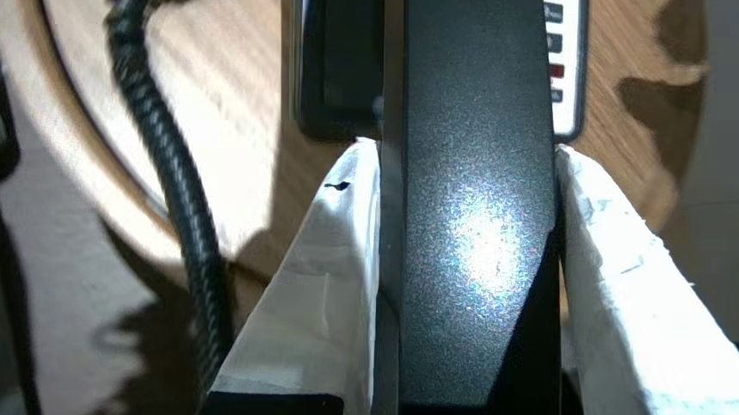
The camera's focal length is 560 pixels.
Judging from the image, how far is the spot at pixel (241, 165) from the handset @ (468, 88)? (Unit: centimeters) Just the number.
15.8

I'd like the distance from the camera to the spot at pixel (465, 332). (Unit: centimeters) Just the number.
10.7

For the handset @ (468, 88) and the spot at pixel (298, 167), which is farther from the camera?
spot at pixel (298, 167)

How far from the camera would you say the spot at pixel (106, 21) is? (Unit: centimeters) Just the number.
23.4

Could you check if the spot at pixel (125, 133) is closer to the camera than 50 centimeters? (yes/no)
Yes.

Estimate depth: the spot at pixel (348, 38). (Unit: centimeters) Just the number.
23.3

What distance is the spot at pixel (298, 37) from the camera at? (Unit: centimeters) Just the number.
23.3

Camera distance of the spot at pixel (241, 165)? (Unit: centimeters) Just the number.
25.5

